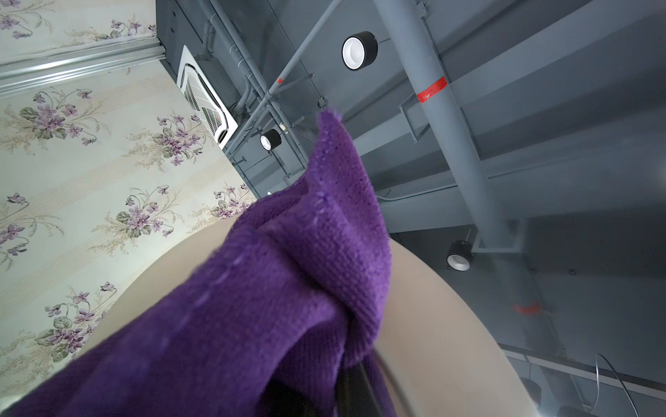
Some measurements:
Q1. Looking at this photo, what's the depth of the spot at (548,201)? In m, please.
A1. Roughly 1.586 m.

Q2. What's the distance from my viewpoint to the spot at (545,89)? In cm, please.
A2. Around 159.7 cm.

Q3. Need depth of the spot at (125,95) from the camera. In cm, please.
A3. It's 55.3 cm away.

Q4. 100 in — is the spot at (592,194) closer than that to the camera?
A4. yes

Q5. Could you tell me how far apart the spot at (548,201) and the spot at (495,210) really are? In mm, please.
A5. They're about 390 mm apart.

